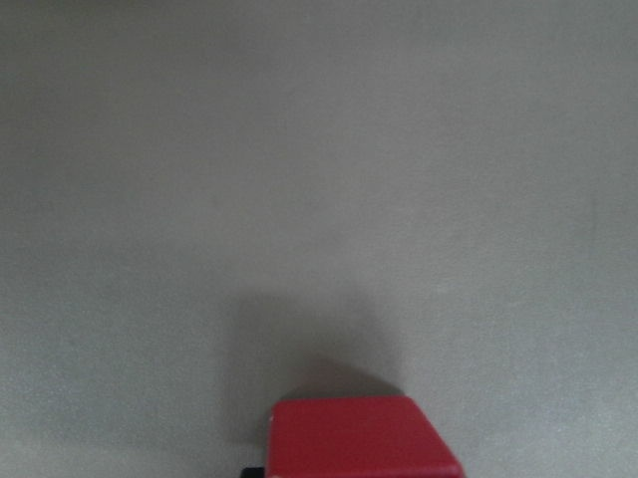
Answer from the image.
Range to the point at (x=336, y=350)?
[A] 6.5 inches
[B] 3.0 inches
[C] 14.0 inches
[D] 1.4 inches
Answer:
A
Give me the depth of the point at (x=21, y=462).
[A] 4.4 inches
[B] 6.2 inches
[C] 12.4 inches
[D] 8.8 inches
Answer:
B
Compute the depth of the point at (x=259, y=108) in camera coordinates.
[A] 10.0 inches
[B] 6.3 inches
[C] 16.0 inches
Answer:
B
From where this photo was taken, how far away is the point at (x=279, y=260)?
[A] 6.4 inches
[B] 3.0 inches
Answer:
A
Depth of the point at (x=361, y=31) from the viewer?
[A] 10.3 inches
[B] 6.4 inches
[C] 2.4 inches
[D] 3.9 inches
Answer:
B
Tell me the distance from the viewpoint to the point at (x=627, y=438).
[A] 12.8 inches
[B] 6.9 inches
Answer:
B
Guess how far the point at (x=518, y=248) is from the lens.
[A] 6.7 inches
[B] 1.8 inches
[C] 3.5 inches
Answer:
A
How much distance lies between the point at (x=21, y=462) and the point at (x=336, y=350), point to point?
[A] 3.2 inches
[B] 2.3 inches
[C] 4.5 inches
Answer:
C
